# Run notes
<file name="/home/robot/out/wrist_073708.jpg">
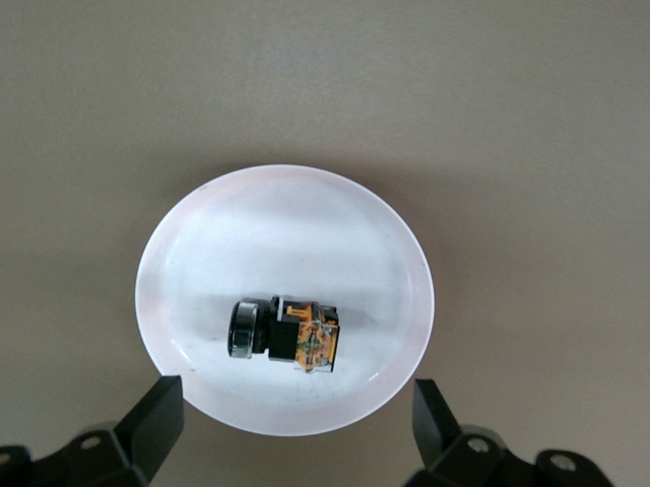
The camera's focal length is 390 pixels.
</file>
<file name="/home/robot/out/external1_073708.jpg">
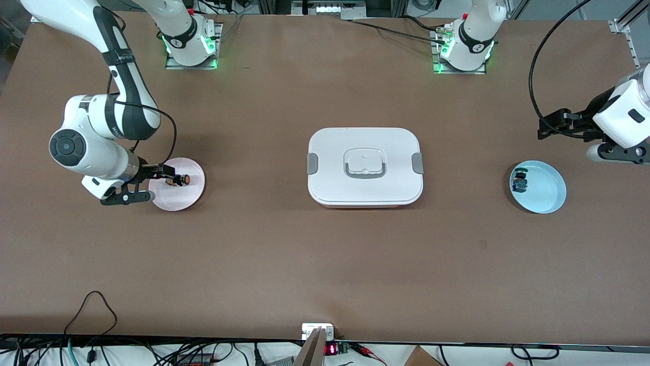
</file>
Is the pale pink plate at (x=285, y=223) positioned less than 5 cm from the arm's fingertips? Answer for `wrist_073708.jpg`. No
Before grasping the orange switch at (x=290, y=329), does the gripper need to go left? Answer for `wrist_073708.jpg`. Yes
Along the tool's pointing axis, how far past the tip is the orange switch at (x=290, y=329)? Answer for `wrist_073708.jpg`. Roughly 7.4 cm
